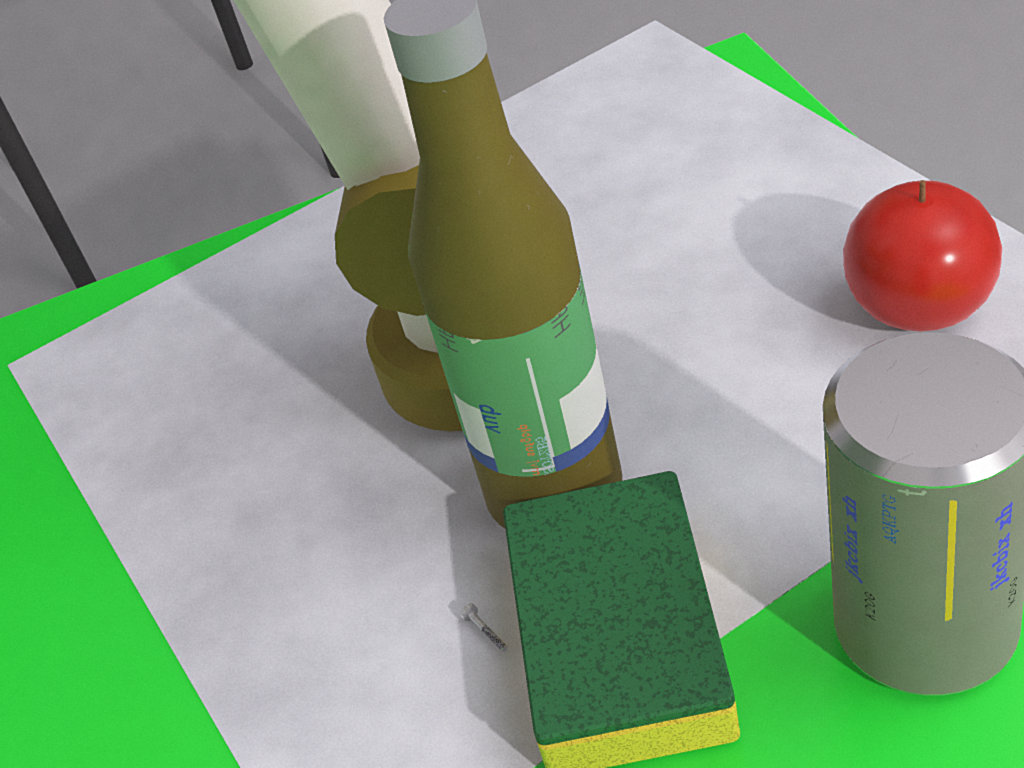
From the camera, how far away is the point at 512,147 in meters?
0.483

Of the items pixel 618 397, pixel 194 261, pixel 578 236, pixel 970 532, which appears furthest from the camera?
pixel 194 261

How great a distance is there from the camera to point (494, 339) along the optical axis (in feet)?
1.667

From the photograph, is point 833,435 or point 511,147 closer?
point 833,435

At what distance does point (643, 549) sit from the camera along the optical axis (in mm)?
538

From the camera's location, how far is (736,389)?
0.627 m

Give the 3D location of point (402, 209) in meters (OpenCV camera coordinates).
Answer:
(-0.043, -0.068, 0.558)

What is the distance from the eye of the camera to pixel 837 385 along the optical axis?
17.82 inches

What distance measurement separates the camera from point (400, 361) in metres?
0.629

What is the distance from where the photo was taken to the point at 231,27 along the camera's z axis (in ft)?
7.234

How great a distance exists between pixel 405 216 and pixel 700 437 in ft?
0.526

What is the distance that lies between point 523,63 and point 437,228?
1.683 m

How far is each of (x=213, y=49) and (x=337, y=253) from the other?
1.863 m

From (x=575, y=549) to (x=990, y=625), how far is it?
0.502 ft

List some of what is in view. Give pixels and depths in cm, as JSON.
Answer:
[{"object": "sponge", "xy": [617, 626], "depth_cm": 51.6}, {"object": "bolt", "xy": [473, 616], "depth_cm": 56.1}]

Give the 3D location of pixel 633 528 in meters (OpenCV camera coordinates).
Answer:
(0.047, 0.055, 0.546)

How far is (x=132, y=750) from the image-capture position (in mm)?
554

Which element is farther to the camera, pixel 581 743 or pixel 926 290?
pixel 926 290
